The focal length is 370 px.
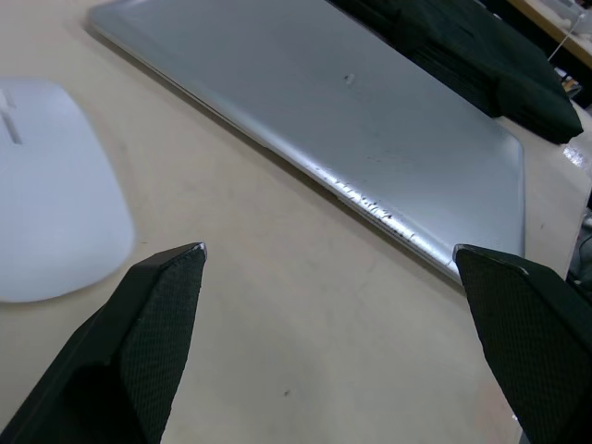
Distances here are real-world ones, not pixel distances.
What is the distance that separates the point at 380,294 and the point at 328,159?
8.5 cm

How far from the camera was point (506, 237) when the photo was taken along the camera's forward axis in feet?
0.79

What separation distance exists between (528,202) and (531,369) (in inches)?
10.64

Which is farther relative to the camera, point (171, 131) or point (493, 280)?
point (171, 131)

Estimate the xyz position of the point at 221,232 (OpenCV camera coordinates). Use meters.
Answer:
(-0.033, 0.006, 0.162)

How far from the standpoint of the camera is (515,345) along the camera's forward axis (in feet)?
0.24

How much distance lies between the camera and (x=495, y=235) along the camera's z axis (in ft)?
0.78

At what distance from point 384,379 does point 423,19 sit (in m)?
0.41

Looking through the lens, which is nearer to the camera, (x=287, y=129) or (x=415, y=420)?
(x=415, y=420)

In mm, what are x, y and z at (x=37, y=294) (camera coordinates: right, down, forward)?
(-85, 25, 118)

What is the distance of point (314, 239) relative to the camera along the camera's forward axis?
0.18 meters

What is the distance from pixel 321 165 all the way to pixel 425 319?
3.89 inches

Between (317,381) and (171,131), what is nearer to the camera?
(317,381)

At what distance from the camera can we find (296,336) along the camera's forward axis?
144 millimetres

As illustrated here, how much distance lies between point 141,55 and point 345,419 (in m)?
0.21

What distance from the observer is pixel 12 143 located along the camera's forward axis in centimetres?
14.3

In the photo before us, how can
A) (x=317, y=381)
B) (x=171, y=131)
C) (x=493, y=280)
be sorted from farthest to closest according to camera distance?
(x=171, y=131) → (x=317, y=381) → (x=493, y=280)

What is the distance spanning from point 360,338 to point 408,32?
1.215 ft

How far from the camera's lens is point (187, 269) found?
87 millimetres

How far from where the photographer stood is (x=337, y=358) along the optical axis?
0.472 feet

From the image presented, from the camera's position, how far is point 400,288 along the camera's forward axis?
0.18m

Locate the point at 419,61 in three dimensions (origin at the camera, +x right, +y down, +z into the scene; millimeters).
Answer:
(139, -179, 406)

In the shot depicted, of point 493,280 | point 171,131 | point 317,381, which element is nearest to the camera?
point 493,280
